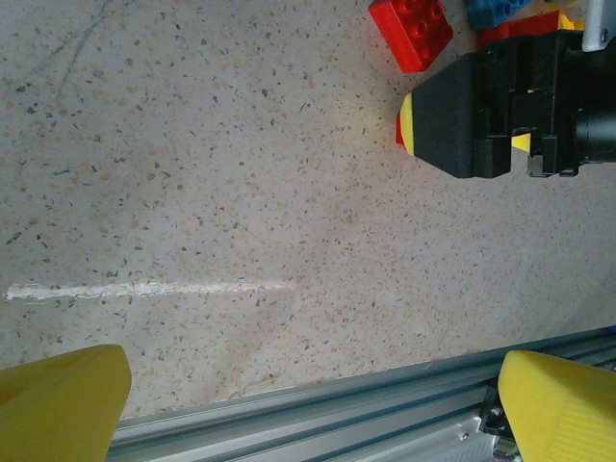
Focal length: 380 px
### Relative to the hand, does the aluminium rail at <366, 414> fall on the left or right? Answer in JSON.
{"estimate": "right"}

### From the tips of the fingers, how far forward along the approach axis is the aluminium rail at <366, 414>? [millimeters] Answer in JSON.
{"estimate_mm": 152}

